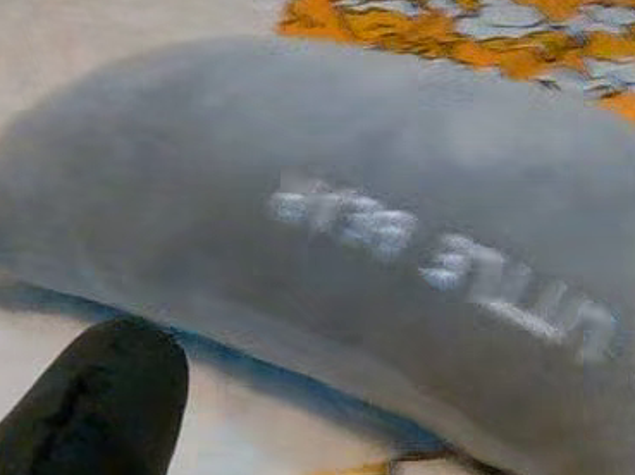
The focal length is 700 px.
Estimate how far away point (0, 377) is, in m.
0.37
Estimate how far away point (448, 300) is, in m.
0.29
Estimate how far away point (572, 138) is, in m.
0.32
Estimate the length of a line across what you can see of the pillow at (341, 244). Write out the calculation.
Actual size ≈ 17.2 cm
Edge pixels: (292, 369), (415, 58)
Size in pixels = sqrt((415 - 292)^2 + (369 - 58)^2) = 334 px
